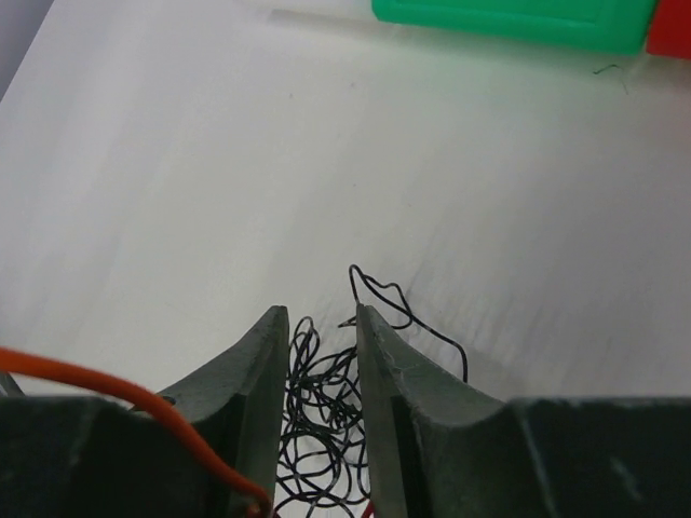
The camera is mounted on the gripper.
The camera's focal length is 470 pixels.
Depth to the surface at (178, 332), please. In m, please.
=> around 0.273 m
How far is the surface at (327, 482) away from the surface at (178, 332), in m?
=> around 0.128 m
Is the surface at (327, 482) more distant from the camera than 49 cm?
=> no
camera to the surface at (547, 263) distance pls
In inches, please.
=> around 7.3 in
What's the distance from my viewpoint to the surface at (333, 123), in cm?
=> around 26.1 cm
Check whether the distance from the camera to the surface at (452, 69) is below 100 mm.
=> no
